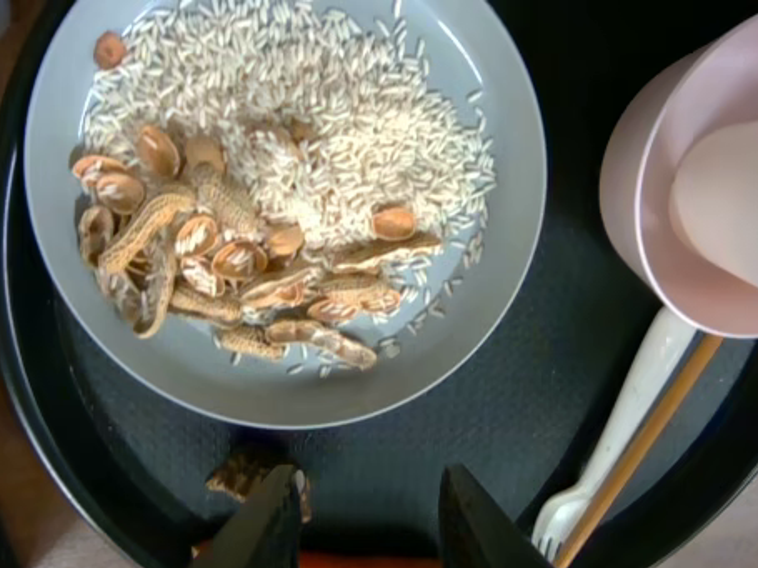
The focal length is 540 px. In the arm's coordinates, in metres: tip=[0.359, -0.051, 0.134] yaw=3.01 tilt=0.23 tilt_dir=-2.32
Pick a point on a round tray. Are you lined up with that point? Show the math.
Round tray: pixel (512, 418)
Where the gripper would land: (330, 299)
Offset right in the image ≈ 0.089 m
Offset up in the image ≈ -0.067 m
Image right, in the arm's axes = (cos(yaw), sin(yaw)) = (cos(3.01), sin(3.01)) = (-0.991, 0.131)
Image up, in the arm's axes = (-sin(yaw), cos(yaw)) = (-0.131, -0.991)
Move = offset right × image right + offset up × image up = 0.089 × (-0.991, 0.131) + (-0.067) × (-0.131, -0.991) = (-0.079, 0.078) m
New position = tip + move = (0.359, -0.051) + (-0.079, 0.078) = (0.280, 0.027) m
Length of the move = √((-0.079)² + 0.078²) = 0.111 m
Lined up (within 0.02 m)? 0.111 ≥ 0.02, so no
